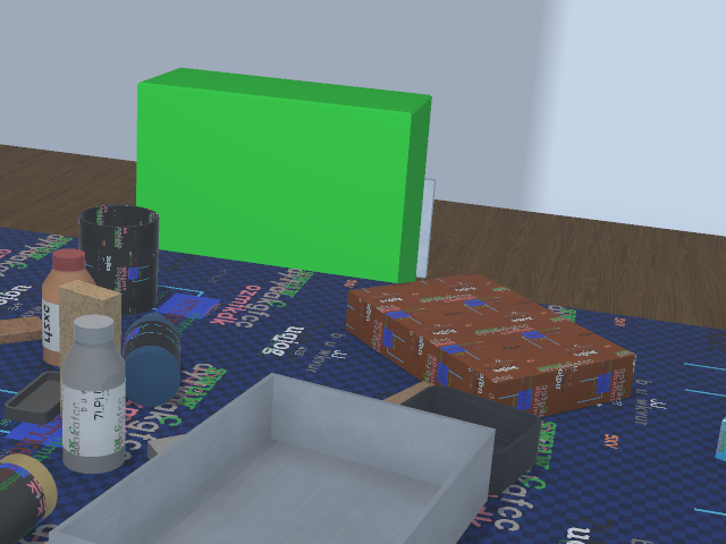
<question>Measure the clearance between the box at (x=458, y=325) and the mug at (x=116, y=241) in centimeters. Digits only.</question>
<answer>21.1</answer>
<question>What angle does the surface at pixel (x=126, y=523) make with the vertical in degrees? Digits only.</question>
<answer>0</answer>
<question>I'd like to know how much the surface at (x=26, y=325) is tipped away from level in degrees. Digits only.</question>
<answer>1</answer>
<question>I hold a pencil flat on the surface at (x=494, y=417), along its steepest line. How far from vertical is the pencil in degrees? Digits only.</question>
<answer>0</answer>
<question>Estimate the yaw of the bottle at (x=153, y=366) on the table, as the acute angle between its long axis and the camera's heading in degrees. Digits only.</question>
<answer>10</answer>
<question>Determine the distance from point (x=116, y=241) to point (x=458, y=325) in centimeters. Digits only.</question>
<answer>36.7</answer>
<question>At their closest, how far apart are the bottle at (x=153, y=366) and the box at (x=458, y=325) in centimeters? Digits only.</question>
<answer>19.7</answer>
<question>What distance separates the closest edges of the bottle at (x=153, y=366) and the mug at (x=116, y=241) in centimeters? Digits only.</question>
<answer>10.0</answer>
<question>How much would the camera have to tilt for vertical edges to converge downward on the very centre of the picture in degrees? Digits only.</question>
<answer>71</answer>
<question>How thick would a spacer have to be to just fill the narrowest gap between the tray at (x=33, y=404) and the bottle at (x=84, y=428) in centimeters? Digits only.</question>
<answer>5.3</answer>
